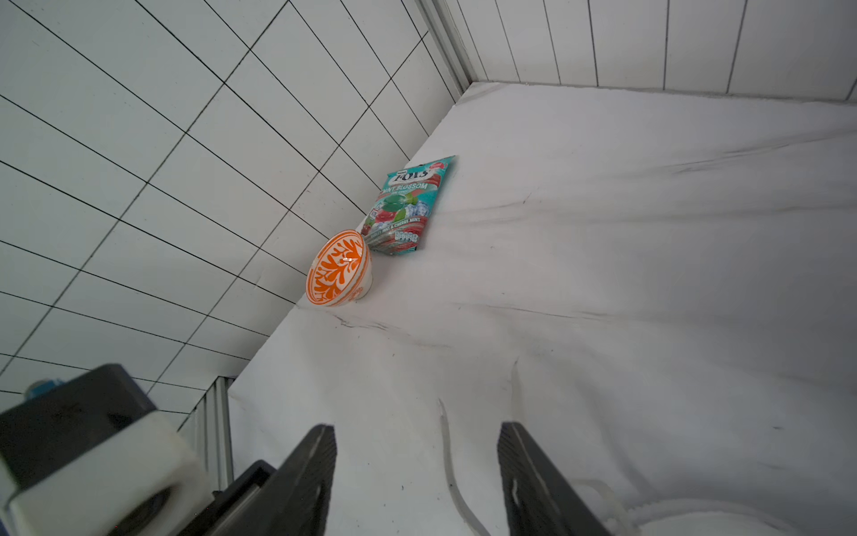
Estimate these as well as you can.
* **the orange patterned bowl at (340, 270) side relative to gripper (left/right):** left
* **the orange patterned bowl depth from viewpoint (m):** 0.459
